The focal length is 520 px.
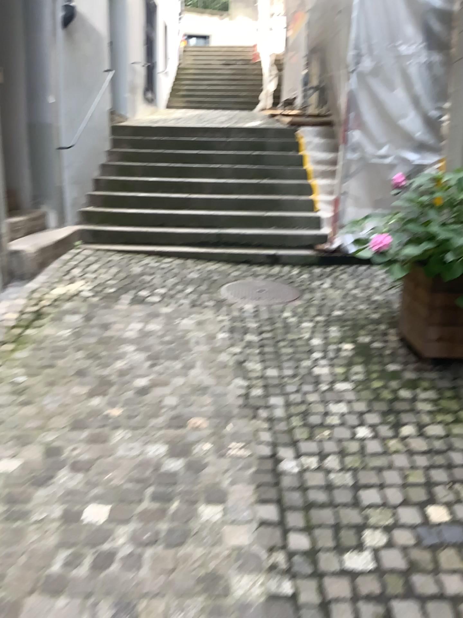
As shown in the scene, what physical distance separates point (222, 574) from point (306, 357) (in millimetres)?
1704

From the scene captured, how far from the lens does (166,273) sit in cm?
459

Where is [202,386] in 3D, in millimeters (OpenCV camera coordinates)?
(-155, 465, 2859)

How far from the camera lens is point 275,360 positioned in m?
3.19

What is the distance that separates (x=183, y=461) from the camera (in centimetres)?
223

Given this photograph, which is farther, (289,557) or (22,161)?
(22,161)

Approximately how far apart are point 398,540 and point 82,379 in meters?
1.82

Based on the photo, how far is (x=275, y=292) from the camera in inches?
170

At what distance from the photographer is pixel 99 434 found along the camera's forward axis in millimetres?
2398

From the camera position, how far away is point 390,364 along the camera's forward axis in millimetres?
3041

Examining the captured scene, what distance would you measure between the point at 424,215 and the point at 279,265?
232 cm

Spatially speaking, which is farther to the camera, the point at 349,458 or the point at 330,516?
the point at 349,458

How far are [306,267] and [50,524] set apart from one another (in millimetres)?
3498

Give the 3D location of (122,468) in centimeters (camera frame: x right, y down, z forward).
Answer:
(-45, 70, 218)

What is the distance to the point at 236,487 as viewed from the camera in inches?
82.4

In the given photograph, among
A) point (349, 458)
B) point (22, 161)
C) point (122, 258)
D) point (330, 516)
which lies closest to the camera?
point (330, 516)

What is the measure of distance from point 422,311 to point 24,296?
9.23ft

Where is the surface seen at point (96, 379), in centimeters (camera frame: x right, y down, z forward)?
(-75, 43, 289)

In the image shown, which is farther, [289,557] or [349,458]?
[349,458]

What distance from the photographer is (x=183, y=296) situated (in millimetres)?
4113

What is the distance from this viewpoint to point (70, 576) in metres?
1.66

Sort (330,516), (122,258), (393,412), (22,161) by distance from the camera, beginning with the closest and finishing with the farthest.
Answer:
1. (330,516)
2. (393,412)
3. (22,161)
4. (122,258)

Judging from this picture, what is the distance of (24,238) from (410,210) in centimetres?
294
